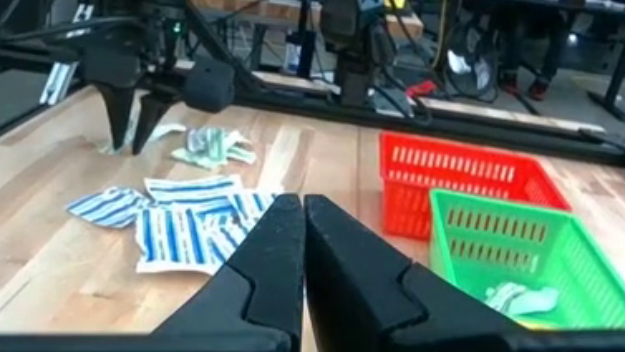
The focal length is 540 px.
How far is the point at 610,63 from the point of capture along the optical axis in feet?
12.939

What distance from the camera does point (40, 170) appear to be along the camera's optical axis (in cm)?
48.4

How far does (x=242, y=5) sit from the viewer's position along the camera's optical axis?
1.681 m

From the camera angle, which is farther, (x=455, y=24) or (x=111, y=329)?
(x=455, y=24)

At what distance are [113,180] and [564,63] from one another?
13.342ft

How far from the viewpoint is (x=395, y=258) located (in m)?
0.081

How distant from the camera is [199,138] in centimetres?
59.2

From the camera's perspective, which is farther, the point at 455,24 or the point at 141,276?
the point at 455,24

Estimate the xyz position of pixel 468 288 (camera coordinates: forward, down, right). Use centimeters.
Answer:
(43.0, 8.3, 11.7)

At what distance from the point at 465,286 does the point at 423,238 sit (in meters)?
0.061

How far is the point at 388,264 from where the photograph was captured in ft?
0.258

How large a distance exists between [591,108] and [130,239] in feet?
12.819

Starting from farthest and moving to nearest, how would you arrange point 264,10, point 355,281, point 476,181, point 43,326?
point 264,10, point 476,181, point 43,326, point 355,281

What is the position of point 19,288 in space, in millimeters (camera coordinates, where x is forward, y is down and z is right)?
(340, 73, -190)

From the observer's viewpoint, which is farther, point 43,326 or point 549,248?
point 549,248

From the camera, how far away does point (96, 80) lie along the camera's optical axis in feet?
1.506

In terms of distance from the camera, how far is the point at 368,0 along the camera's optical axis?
66.4cm

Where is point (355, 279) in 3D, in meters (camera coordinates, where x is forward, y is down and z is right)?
(0.075, 0.014, 0.006)

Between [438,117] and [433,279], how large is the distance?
707 mm

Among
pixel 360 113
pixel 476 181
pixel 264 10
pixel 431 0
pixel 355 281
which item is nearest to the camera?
pixel 355 281

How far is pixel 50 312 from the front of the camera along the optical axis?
12.85 inches

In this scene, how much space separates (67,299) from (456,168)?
376 mm

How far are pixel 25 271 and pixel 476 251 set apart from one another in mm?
337
